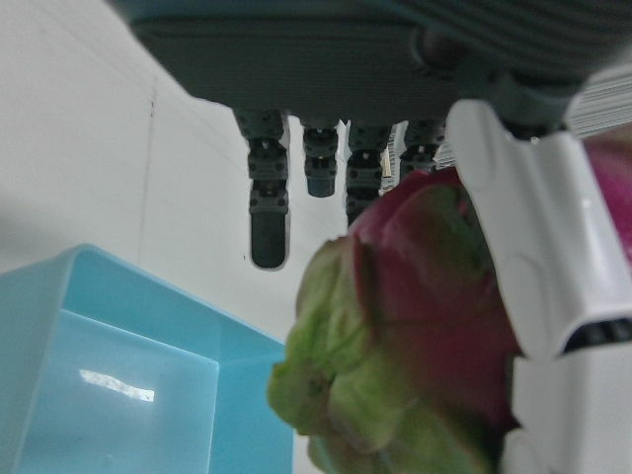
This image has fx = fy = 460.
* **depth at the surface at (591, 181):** 2.9 inches
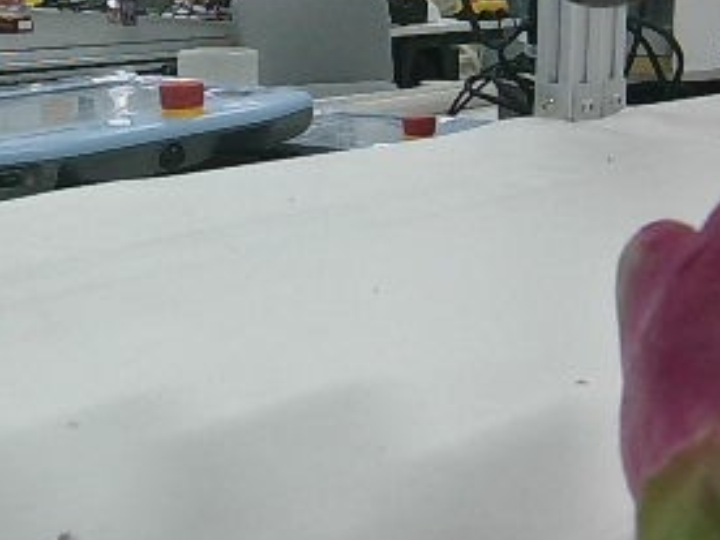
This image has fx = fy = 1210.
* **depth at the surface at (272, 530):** 10.1 inches
